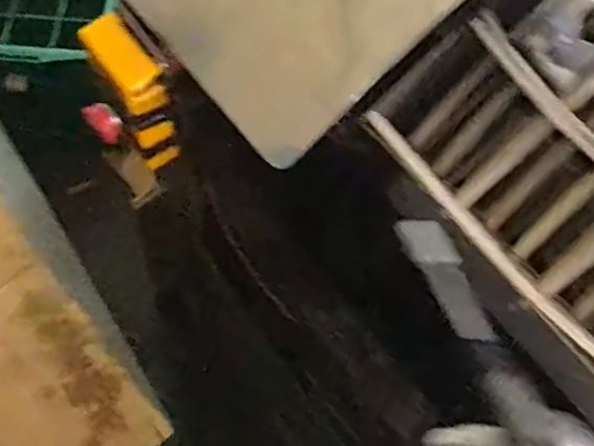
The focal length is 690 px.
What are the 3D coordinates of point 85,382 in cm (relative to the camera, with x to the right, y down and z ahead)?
(-16.6, 12.5, 53.4)

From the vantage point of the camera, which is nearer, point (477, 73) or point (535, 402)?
point (535, 402)

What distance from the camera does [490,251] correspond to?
19.63 inches

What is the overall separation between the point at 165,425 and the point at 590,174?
360 mm

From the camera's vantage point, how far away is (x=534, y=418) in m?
0.323

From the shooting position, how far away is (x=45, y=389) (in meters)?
0.512

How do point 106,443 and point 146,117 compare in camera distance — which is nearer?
point 106,443

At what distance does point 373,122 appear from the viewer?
1.662 ft

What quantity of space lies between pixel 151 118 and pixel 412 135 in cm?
21.4

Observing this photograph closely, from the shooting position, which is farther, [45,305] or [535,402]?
[45,305]

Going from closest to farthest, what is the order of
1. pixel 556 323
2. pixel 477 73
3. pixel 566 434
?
pixel 566 434, pixel 556 323, pixel 477 73

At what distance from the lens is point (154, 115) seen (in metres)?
0.568

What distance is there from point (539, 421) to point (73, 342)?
1.192 ft

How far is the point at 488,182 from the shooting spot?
50.5 cm

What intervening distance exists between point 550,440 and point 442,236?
0.126 meters

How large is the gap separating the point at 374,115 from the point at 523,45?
10.7 cm

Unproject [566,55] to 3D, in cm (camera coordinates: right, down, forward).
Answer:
(17.2, -10.9, 46.2)

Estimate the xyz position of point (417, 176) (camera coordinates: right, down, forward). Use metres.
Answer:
(0.086, -0.034, 0.511)

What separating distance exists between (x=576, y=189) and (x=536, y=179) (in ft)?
0.089

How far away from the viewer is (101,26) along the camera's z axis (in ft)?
1.724

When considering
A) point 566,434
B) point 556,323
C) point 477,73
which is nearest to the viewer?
point 566,434

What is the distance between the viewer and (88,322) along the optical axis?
1.802 ft

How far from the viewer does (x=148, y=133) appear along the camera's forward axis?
1.926 ft
